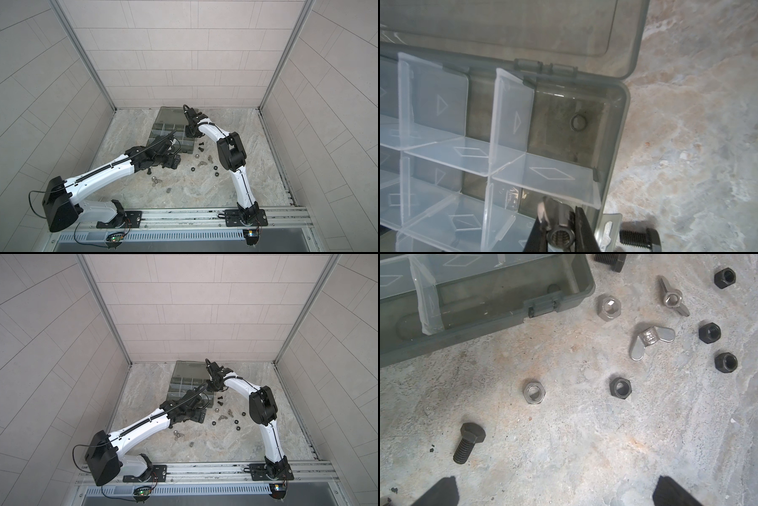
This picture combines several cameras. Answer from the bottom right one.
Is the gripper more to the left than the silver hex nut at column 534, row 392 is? no
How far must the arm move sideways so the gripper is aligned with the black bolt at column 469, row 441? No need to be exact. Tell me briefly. 8 cm left.
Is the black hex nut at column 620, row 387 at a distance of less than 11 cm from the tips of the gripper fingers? no
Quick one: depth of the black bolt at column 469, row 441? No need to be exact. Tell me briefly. Close to 21 cm.
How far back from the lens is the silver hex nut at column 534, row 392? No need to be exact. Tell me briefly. Roughly 24 cm from the viewpoint.
